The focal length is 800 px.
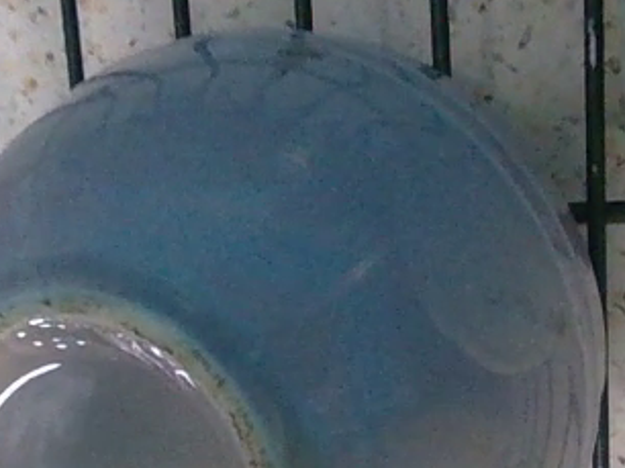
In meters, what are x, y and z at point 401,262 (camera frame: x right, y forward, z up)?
(0.011, 0.098, -0.004)

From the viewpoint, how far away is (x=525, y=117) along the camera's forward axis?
0.160m

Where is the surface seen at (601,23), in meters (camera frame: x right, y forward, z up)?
(0.055, 0.150, 0.040)

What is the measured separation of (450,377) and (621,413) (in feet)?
0.267

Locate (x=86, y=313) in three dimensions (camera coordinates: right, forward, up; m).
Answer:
(-0.025, 0.090, -0.009)

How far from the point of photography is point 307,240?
0.308 feet

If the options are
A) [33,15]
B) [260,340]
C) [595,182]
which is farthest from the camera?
[33,15]

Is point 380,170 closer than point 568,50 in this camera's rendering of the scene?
Yes

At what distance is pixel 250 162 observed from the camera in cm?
9.8

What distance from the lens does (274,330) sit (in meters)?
0.089

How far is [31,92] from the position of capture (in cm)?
20.1

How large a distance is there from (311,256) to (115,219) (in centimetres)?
2.3

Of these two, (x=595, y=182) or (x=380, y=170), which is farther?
(x=595, y=182)

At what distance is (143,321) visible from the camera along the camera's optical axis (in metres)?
0.088

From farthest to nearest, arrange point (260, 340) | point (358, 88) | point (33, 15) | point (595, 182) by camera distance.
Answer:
1. point (33, 15)
2. point (595, 182)
3. point (358, 88)
4. point (260, 340)

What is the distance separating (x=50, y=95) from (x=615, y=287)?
5.48 inches

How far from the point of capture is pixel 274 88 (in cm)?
10.6

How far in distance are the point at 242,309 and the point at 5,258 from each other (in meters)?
0.032

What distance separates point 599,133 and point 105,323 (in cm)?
10.4

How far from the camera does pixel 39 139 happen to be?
0.109 metres

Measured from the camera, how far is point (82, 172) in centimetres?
10.1
